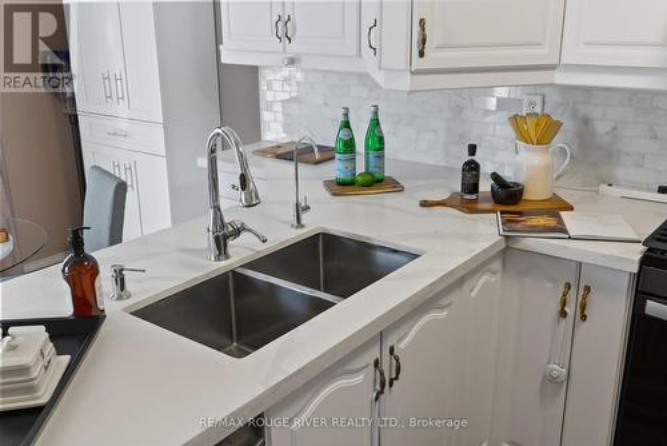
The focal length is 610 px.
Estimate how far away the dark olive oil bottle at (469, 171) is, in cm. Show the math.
Opposite edges: (472, 143), (469, 200)
True span ≈ 18.7 cm
Span in the image = √((472 − 469)² + (200 − 143)²) = 57 px
Distance from the camera = focal length × true span ÷ span in the image = 610 × 18.7 ÷ 57 = 200.1 cm
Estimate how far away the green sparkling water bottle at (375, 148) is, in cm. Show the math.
Opposite edges: (376, 104), (376, 182)
True span ≈ 28.3 cm
Span in the image = 182 − 104 = 78 px
Distance from the camera = focal length × true span ÷ span in the image = 610 × 28.3 ÷ 78 = 221.3 cm
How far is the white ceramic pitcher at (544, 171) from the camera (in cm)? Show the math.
Opposite edges: (542, 145), (542, 200)
True span ≈ 17.9 cm
Span in the image = 200 − 145 = 55 px
Distance from the camera = focal length × true span ÷ span in the image = 610 × 17.9 ÷ 55 = 198.5 cm
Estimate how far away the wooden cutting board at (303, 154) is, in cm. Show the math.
Opposite edges: (254, 151), (334, 159)
True span ≈ 35.6 cm
Span in the image = √((334 − 254)² + (159 − 151)²) = 80 px
Distance from the camera = focal length × true span ÷ span in the image = 610 × 35.6 ÷ 80 = 271.4 cm
